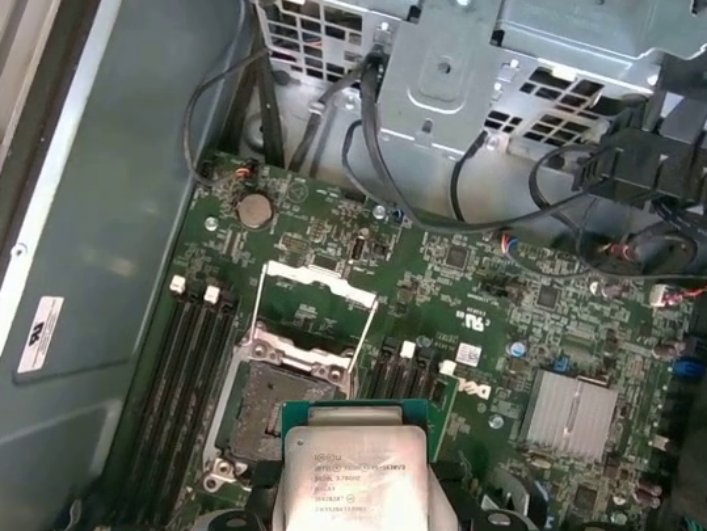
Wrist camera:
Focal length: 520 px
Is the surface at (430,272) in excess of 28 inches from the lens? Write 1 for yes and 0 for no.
0
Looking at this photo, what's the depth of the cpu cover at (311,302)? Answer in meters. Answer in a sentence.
Seen from the camera, the cpu cover at (311,302) lies at a depth of 0.308 meters.
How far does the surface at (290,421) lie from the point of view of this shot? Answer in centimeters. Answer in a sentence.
The range from the camera to the surface at (290,421) is 15.7 centimeters.
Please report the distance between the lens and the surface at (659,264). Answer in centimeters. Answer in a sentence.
The camera sees the surface at (659,264) at a depth of 31.9 centimeters.
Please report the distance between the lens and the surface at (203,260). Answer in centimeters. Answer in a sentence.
In camera coordinates, the surface at (203,260) has a depth of 30.8 centimeters.
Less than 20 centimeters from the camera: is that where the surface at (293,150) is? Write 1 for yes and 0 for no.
0
